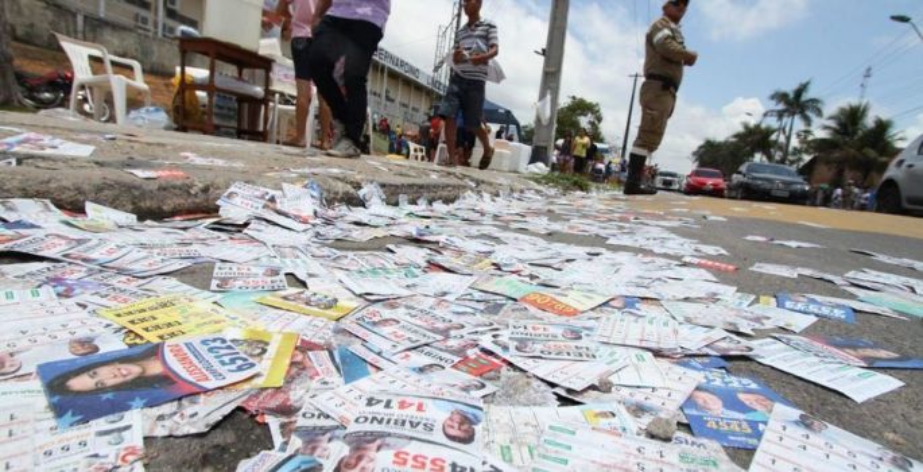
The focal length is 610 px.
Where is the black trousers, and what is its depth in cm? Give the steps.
Position in the image: (344, 69)
Edges: (341, 18), (356, 144)
Size in the image = √((356 − 341)² + (144 − 18)²) = 127 px
Real size ≈ 84.5 cm
Distance = focal length × real size / size in the image = 610 × 84.5 / 127 = 405.9 cm
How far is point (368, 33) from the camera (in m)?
4.04
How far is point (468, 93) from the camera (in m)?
6.01
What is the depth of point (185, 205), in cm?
258.0
